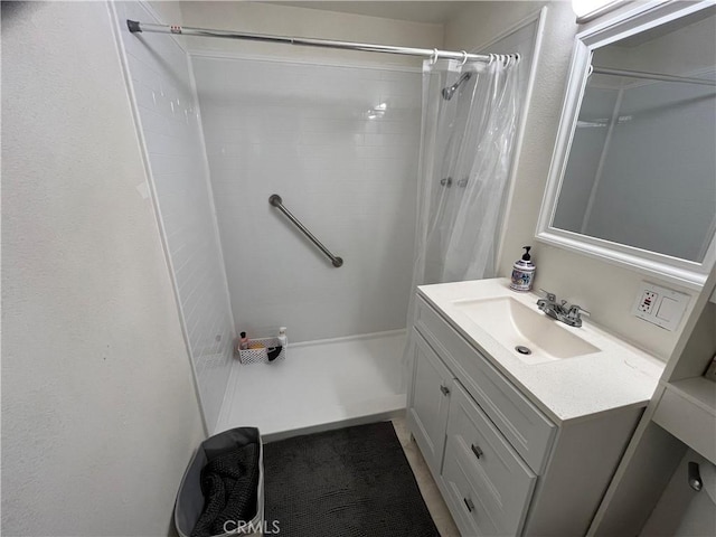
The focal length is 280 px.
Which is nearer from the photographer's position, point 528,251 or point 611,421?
point 611,421

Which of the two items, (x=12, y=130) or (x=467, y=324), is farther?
(x=467, y=324)

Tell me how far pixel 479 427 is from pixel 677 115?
1.05m

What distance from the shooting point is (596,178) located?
989mm

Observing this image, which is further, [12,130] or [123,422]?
[123,422]

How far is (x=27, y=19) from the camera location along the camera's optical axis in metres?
0.53

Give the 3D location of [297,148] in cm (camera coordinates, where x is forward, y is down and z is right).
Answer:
(179, -76, -39)

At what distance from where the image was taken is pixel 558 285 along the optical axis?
3.68 feet

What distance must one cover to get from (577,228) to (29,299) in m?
1.51

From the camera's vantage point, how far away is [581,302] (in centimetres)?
104

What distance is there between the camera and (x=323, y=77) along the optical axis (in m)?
1.70

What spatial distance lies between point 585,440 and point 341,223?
1671 mm

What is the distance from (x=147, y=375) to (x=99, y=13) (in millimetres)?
1011

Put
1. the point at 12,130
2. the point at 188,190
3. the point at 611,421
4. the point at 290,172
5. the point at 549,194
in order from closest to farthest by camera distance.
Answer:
the point at 12,130 < the point at 611,421 < the point at 549,194 < the point at 188,190 < the point at 290,172

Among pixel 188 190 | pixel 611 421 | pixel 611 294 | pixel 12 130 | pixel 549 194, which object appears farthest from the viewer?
pixel 188 190

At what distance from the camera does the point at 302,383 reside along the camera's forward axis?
6.12 ft

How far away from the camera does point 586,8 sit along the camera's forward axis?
92cm

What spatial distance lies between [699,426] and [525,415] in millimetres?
314

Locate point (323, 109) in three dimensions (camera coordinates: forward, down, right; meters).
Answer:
(1.75, -0.99, -0.21)

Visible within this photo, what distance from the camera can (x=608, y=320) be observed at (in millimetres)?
961

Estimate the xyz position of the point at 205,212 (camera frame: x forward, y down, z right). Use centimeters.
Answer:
(164, -33, -89)

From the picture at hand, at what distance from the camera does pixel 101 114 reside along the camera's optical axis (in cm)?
73

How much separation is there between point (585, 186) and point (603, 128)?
19cm
